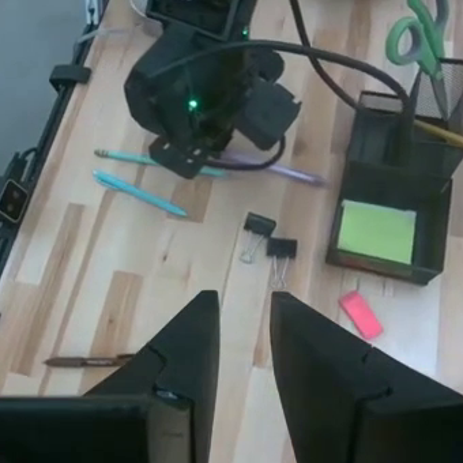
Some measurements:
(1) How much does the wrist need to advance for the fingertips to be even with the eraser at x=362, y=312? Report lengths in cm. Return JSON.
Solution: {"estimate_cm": 30.0}
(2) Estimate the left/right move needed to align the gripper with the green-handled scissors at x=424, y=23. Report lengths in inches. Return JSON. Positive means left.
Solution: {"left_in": -7.4}
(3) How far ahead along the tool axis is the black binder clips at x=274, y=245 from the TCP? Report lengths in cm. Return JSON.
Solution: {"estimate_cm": 36.2}
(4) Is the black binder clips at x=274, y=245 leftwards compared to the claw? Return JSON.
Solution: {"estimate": false}
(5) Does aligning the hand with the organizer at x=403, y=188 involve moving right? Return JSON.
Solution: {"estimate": true}
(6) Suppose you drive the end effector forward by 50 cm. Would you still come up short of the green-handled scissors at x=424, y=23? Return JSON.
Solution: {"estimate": false}
